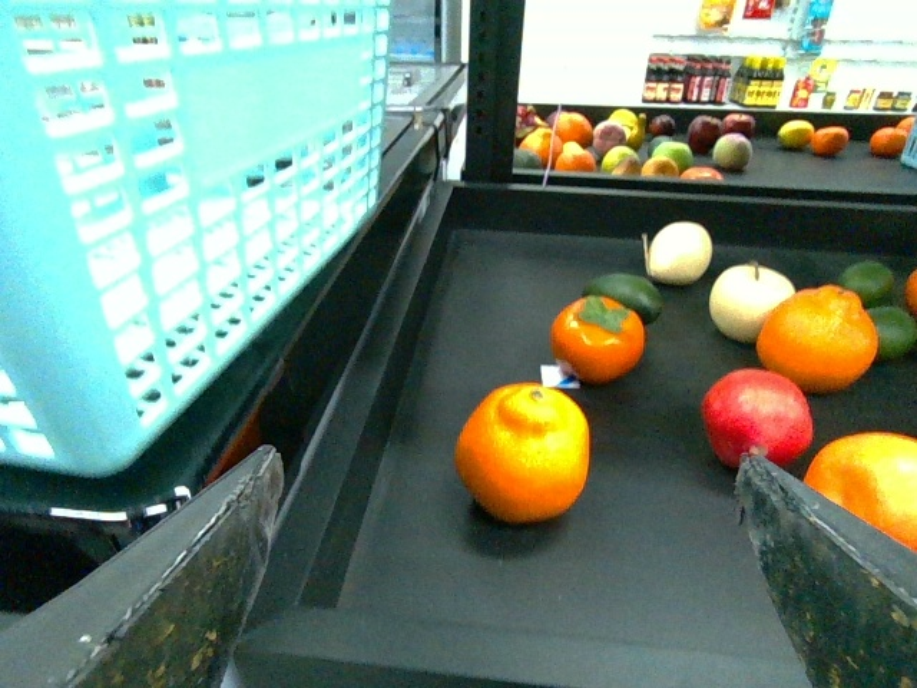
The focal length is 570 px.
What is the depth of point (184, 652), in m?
0.073
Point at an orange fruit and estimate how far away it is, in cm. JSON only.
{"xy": [525, 450], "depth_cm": 38.7}
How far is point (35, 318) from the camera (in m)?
0.168
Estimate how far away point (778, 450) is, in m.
0.429
